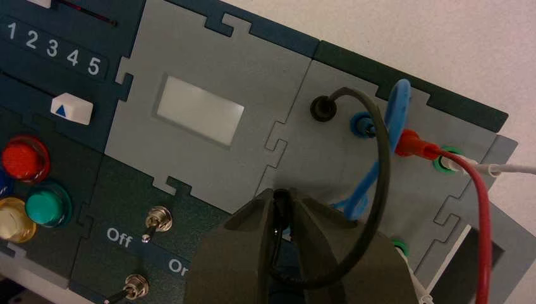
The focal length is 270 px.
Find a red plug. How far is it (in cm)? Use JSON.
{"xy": [414, 144], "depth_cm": 12.6}
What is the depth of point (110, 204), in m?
0.18
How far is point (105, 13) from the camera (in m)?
0.15
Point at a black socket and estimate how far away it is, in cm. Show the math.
Pixel: (323, 109)
Edge pixels: (310, 108), (336, 108)
Size in pixels = 336 - 310 = 26 px
Real size ~ 1.4 cm
Depth = focal length * real size / size in pixels = 270 * 1.4 / 26 = 14.5 cm
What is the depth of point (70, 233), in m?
0.19
